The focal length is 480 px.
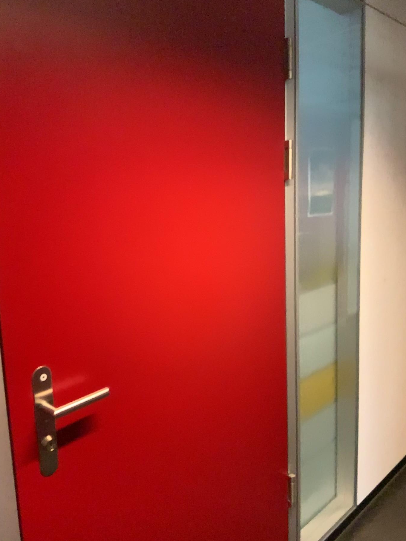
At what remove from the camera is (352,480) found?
2.13 m

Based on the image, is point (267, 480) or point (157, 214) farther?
point (267, 480)

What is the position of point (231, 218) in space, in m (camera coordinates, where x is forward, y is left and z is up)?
(1.36, -0.08, 0.15)

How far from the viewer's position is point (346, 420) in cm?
207

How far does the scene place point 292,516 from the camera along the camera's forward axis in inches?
69.3

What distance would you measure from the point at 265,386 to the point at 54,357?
78 centimetres

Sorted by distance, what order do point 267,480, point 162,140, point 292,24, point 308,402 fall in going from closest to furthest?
1. point 162,140
2. point 292,24
3. point 267,480
4. point 308,402

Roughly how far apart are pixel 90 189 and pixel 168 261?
283 mm

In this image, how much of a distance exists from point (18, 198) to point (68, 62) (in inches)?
11.6

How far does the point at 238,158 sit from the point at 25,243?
67cm

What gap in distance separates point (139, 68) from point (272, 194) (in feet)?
1.90

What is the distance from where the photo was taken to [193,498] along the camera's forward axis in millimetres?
1357

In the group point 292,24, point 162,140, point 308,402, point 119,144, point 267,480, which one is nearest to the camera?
point 119,144

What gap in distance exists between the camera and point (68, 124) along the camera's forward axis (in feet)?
3.18

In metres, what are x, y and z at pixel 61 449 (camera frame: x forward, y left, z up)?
(1.03, 0.30, -0.38)

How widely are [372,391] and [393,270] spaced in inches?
23.0

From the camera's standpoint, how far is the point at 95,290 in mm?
1058

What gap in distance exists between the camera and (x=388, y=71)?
6.69ft

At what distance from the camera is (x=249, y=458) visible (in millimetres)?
1524

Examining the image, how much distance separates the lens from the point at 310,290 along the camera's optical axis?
1919 mm

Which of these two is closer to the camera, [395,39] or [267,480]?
[267,480]

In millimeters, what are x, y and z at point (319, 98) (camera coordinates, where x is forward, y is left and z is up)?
(1898, -463, 688)
